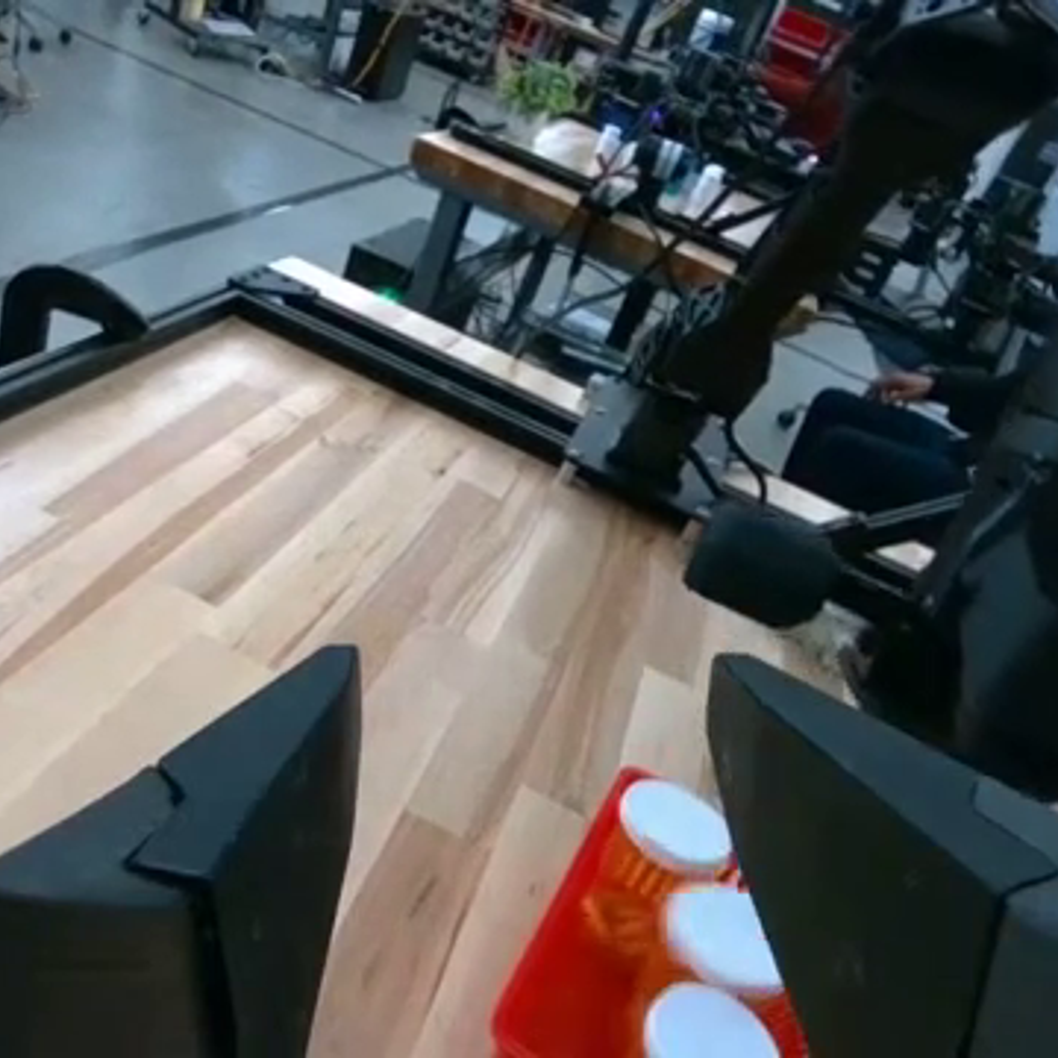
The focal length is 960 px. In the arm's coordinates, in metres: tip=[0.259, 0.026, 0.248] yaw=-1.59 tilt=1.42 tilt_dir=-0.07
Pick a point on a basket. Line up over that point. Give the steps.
Basket: at (551, 985)
Spot straight below the gripper: below the picture
Offset right in the picture ≈ 0.091 m
Offset up in the picture ≈ 0.122 m
Picture right, in the arm's axes = (cos(yaw), sin(yaw)) = (cos(-1.59), sin(-1.59)) = (-0.019, -1.000)
Picture up, in the arm's axes = (-sin(yaw), cos(yaw)) = (1.000, -0.019)
Move = offset right × picture right + offset up × picture up = 0.091 × (-0.019, -1.000) + 0.122 × (1.000, -0.019) = (0.120, -0.093) m
New position = tip + move = (0.259, 0.026) + (0.120, -0.093) = (0.379, -0.067) m
Length of the move = √(0.120² + (-0.093)²) = 0.152 m
Already lined up (within 0.02 m)? 0.152 ≥ 0.02, so no
